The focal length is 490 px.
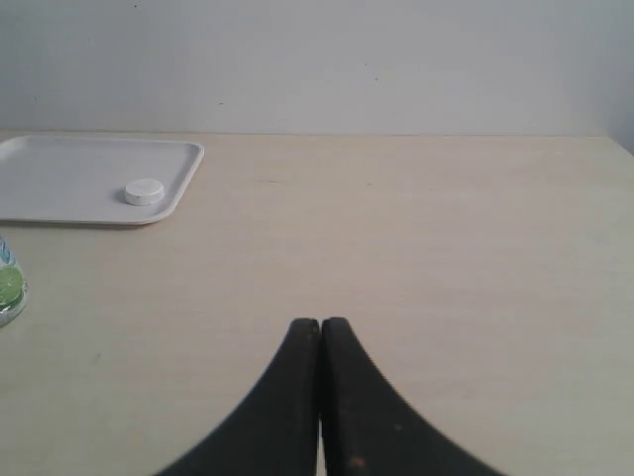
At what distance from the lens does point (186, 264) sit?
0.441 meters

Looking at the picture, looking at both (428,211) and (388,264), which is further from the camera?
(428,211)

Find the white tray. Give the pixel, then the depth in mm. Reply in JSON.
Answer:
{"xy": [59, 178], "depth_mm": 566}

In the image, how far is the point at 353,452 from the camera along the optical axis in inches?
2.57

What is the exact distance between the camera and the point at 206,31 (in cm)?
62.2

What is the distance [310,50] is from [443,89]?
18.6 cm

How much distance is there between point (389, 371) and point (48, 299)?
27.7 centimetres

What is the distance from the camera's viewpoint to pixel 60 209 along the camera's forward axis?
511 millimetres

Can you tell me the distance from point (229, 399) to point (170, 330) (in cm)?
8.1

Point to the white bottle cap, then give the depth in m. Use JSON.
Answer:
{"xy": [144, 190], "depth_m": 0.524}

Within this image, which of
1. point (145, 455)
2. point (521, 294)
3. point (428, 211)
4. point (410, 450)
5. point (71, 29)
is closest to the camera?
point (410, 450)

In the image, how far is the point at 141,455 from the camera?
0.290 m

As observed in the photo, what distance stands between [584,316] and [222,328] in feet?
0.942

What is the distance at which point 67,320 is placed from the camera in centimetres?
38.0

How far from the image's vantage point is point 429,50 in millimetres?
632

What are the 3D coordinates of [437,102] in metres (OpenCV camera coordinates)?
(0.167, -0.159, 0.671)

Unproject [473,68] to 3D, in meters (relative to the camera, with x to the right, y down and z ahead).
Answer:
(0.207, -0.197, 0.645)

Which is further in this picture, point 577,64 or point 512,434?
point 577,64

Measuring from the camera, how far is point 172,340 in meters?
0.365
